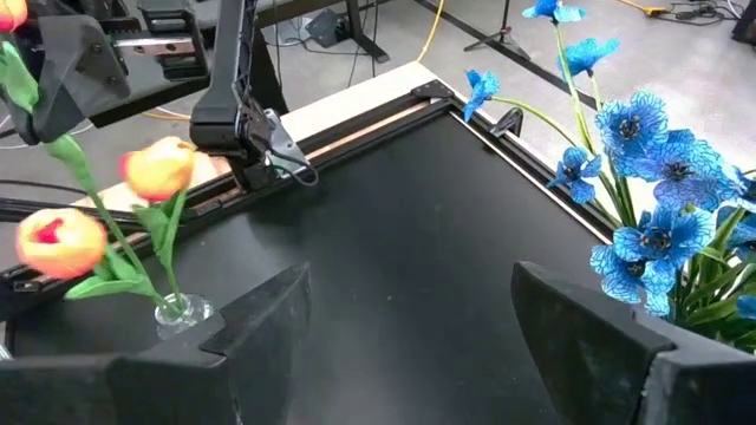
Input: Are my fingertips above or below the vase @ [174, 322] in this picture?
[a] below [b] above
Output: b
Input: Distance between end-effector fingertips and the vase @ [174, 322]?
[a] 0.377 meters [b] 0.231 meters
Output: a
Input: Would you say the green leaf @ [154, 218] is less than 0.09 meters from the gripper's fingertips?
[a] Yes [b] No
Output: b
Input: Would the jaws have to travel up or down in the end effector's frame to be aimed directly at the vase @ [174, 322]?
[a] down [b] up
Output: a
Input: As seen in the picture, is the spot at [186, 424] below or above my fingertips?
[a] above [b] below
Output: b
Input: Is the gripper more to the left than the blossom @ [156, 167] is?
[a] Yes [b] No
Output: b
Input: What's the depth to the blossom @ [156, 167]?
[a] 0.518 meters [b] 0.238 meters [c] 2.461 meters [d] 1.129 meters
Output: b
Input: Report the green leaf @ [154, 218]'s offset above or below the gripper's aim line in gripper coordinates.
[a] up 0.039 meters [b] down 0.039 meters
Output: b
